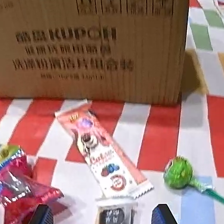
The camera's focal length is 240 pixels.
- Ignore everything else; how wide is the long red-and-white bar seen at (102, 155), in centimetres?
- approximately 3.5 centimetres
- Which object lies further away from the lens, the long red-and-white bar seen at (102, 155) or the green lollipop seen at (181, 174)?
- the long red-and-white bar
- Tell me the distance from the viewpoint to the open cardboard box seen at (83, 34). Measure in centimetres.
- approximately 20.3 centimetres
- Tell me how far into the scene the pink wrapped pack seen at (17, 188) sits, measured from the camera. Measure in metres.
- approximately 0.180 metres
